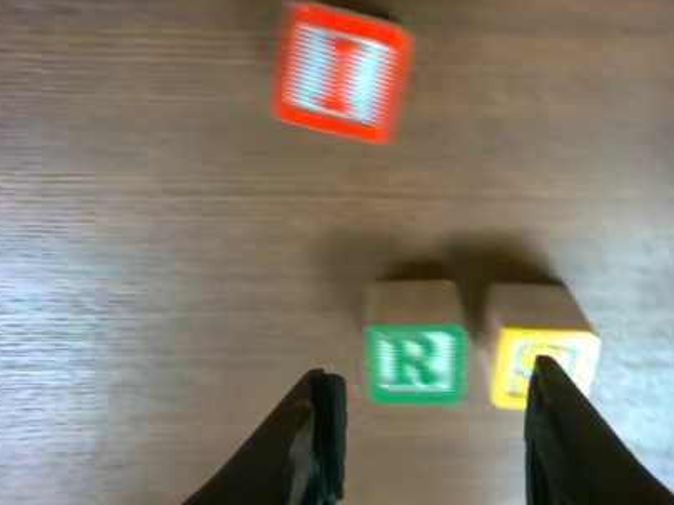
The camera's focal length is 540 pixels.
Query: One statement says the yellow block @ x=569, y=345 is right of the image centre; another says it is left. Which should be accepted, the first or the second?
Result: the first
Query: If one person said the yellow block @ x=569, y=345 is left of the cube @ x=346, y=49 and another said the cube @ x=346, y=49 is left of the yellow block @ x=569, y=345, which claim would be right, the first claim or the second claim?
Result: the second claim
